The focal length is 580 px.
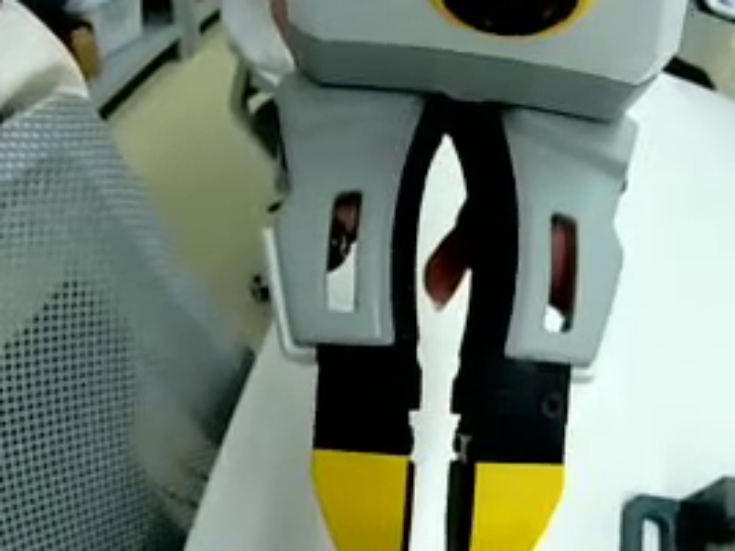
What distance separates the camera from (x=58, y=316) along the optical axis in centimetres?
20.4

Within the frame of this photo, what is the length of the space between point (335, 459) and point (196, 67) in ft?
7.148

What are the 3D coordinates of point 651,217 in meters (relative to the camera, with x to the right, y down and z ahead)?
(0.199, -0.045, 0.377)

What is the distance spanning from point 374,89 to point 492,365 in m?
0.068

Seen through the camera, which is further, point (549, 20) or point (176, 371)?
point (176, 371)

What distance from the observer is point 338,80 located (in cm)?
12.7

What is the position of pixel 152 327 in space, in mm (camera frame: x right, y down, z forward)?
(-95, 21, 243)

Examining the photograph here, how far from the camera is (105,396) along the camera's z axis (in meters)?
0.222

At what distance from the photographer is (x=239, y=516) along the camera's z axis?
0.223 meters

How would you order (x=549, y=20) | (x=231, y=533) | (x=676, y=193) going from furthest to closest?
(x=676, y=193)
(x=231, y=533)
(x=549, y=20)

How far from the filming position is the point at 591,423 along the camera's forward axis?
262 millimetres

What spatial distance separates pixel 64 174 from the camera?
0.197 metres

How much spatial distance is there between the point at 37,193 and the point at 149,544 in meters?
0.160

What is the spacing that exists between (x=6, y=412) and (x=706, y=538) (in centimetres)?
28.6

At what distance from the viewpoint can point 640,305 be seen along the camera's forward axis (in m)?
0.318

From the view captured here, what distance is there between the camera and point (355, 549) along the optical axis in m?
0.115

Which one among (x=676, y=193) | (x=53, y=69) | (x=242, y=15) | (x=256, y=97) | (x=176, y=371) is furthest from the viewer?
(x=256, y=97)

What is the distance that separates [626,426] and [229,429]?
19.3cm

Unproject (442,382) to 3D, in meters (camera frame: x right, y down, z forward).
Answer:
(0.036, 0.051, 0.273)

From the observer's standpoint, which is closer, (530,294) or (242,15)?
(530,294)

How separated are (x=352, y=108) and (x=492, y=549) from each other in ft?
0.340

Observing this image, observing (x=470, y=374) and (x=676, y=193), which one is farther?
(x=676, y=193)

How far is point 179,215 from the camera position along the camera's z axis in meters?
1.465
